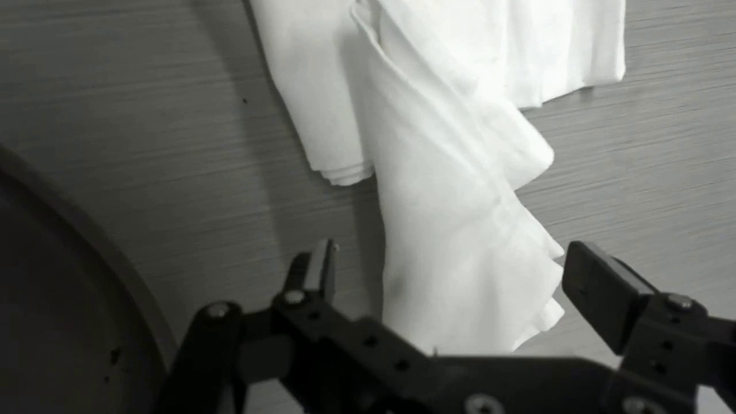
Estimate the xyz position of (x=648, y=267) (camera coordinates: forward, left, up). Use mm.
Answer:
(302, -199, -42)

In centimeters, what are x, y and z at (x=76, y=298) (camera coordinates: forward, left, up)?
(20.5, 14.3, -4.4)

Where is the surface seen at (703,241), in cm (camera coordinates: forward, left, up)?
(31.0, -24.4, -2.4)

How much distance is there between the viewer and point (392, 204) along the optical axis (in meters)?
0.192

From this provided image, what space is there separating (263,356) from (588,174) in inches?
9.24

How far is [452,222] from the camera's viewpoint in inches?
7.63

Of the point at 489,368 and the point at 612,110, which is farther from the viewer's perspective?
the point at 612,110

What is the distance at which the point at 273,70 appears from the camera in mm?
188

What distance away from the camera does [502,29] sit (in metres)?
0.216

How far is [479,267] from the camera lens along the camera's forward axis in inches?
7.88

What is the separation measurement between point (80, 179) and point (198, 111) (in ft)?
0.200

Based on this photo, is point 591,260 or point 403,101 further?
point 403,101

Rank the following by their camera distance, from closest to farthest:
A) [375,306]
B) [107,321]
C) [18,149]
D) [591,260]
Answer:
[591,260]
[18,149]
[107,321]
[375,306]

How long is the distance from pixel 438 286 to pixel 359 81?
0.102 metres

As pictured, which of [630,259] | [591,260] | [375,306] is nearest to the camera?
[591,260]

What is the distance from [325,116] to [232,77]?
0.047 metres

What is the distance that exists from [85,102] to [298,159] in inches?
3.78

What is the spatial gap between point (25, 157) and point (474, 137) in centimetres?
20.1

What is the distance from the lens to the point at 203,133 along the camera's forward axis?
0.201 m

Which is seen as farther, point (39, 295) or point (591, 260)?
point (39, 295)

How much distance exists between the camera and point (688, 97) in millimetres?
269

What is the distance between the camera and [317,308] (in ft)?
0.362

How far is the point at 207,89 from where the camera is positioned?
7.71 inches
